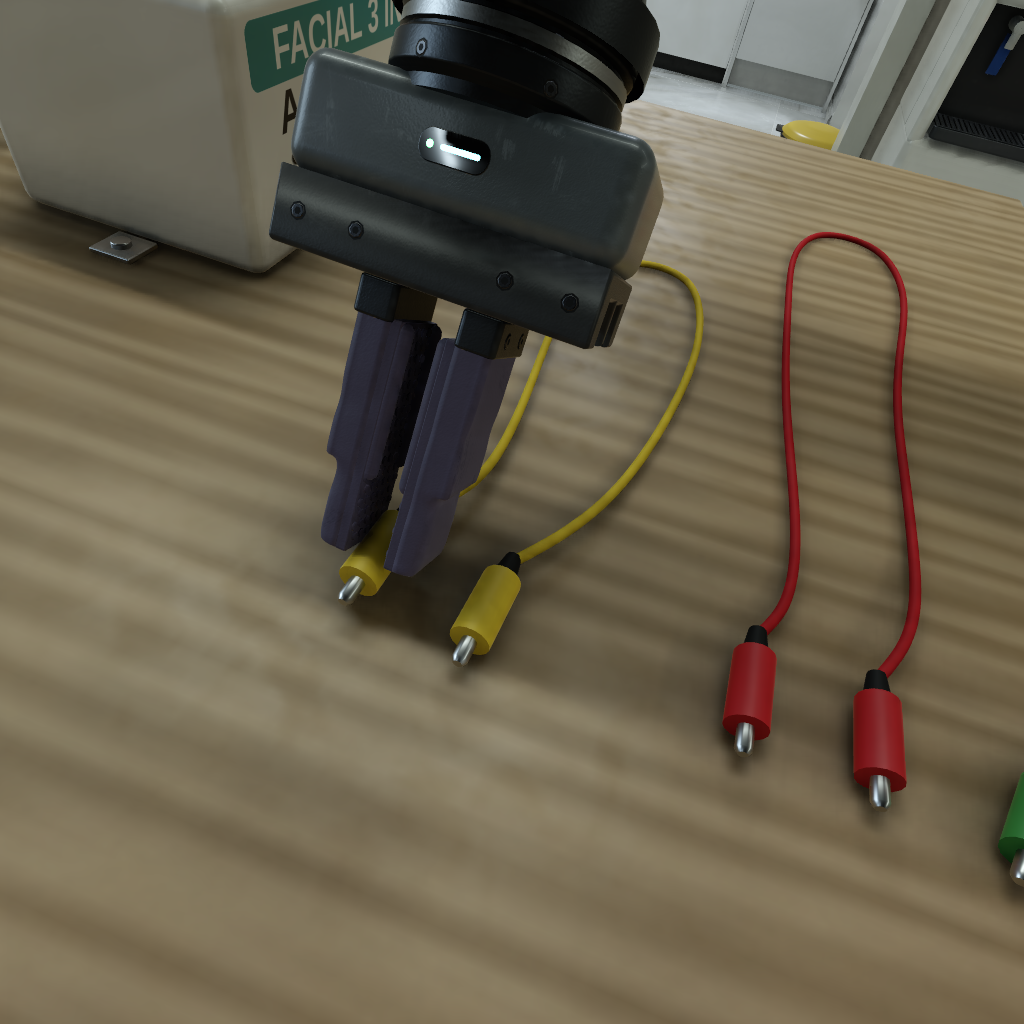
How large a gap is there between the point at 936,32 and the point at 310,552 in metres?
1.98

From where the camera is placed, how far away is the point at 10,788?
0.566ft

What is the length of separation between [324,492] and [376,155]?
0.411 feet

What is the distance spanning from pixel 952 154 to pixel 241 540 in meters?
1.75

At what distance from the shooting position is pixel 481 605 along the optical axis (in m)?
0.21

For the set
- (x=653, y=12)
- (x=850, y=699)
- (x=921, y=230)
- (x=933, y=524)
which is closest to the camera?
(x=850, y=699)

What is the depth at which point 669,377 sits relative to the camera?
1.106ft

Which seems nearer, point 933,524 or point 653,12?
point 933,524

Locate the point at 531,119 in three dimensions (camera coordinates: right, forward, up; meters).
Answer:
(0.005, 0.158, 0.093)

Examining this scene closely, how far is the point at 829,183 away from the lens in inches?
22.01

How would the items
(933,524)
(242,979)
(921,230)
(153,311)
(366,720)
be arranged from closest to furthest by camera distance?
(242,979), (366,720), (933,524), (153,311), (921,230)

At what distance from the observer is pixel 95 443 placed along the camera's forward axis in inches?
10.08

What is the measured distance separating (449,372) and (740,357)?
0.23 meters

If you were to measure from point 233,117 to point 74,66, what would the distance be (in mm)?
80

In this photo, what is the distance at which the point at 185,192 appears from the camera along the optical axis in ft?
1.06

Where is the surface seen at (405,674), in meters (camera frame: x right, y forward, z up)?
(-0.034, 0.209, -0.051)

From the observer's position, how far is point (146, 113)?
302mm

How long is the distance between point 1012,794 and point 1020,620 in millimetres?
79

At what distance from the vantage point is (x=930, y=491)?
30.4 cm

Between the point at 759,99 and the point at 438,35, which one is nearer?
the point at 438,35

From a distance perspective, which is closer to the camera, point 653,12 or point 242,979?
point 242,979

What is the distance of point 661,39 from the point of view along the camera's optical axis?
12.530 feet

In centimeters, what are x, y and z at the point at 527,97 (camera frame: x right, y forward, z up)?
(0.4, 15.5, 9.7)
